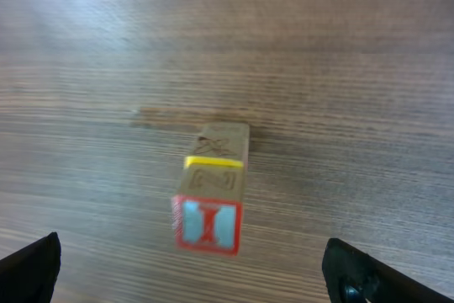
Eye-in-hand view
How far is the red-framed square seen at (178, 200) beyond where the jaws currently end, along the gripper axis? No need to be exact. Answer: The red-framed square seen at (178, 200) lies ahead of the gripper tips, along the gripper axis, by 1 inch.
